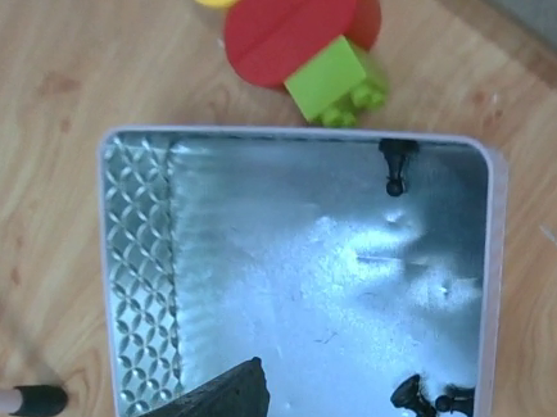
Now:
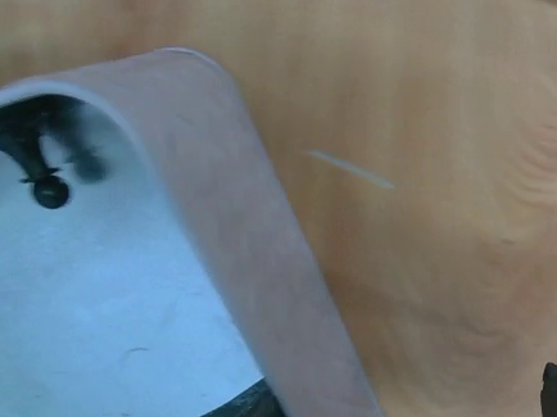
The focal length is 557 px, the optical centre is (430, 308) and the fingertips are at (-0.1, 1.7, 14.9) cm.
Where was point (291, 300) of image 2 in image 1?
[488, 300]
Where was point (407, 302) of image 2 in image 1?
[550, 331]
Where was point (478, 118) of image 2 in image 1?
out of view
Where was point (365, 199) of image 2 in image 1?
[555, 262]
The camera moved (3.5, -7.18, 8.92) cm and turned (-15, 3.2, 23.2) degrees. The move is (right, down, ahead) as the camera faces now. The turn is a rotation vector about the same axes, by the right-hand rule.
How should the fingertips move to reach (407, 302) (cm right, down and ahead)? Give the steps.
Same point in image 1: (550, 331)
Lens distortion: small
With the camera's turn undone = (550, 331) rotated by (15, -3.2, -23.2) degrees = (492, 143)
Disparity in y = 143 − 302 = -159 px
Pixels from centre = 143 − 308 = -165 px
Depth = (focal length × move down − pixels from centre × move ahead) ÷ disparity = (557 × (-7.18) − (-165) × 8.92) ÷ (-159) = (-3999.26 − (-1471.8)) ÷ (-159) = -2527.46 ÷ (-159) = 15.9 cm
Right of the camera = (x − centre x) × depth ÷ focal length = (407 − 430) × 15.9 ÷ 557 = -0.7 cm
Down from the camera = (y − centre y) × depth ÷ focal length = (302 − 308) × 15.9 ÷ 557 = -0.2 cm
Offset = (right, down, depth) − fingertips = (-0.7, -0.2, 15.9) − (-0.1, 1.7, 14.9) = (-0.6, -1.9, 1.0) cm
If I closed now, would that point be between the fingertips? no
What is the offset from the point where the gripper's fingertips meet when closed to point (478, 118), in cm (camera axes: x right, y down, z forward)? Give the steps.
Same point in image 1: out of view, so can't triangulate
Estimated depth ≈ 13.5 cm
Right of the camera = (x − centre x) × depth ÷ focal length = (478 − 430) × 13.5 ÷ 557 = 1.2 cm
Down from the camera = (y − centre y) × depth ÷ focal length = (118 − 308) × 13.5 ÷ 557 = -4.6 cm
Offset = (right, down, depth) − fingertips = (1.2, -4.6, 13.5) − (-0.1, 1.7, 14.9) = (1.3, -6.3, -1.4) cm
If I closed now, would that point be between the fingertips? no
